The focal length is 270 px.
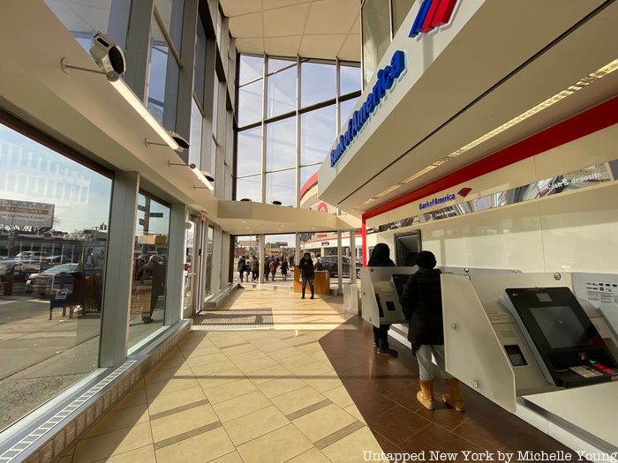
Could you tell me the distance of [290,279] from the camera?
575 inches

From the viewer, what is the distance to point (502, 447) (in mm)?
1937

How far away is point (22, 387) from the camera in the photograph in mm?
2061

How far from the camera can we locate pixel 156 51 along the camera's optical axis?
3.93 meters

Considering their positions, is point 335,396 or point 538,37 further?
point 335,396

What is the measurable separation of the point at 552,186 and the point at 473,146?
0.82m

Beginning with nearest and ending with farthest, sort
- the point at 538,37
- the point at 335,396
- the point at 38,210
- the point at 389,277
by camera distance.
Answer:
the point at 538,37 < the point at 38,210 < the point at 335,396 < the point at 389,277

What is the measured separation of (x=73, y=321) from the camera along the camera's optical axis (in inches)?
103

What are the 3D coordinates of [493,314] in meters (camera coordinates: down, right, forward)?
(0.53, 1.18, 1.75)

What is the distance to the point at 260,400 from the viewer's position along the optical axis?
2582 mm

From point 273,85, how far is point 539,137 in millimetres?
10951

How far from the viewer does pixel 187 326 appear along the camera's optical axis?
476 cm

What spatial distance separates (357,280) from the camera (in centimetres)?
979

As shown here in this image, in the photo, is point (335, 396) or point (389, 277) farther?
point (389, 277)

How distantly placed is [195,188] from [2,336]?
3.58 meters

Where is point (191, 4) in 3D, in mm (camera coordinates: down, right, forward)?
(-4441, -2307, 5371)

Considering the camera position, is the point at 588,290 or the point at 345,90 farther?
the point at 345,90

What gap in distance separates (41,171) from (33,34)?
1062 millimetres

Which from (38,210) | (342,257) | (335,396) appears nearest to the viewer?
(38,210)

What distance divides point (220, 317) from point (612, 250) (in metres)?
6.10

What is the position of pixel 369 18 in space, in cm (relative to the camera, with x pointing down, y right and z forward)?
(-342, 97, 439)

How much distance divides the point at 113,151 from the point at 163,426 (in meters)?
2.43

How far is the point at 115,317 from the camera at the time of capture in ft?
9.80
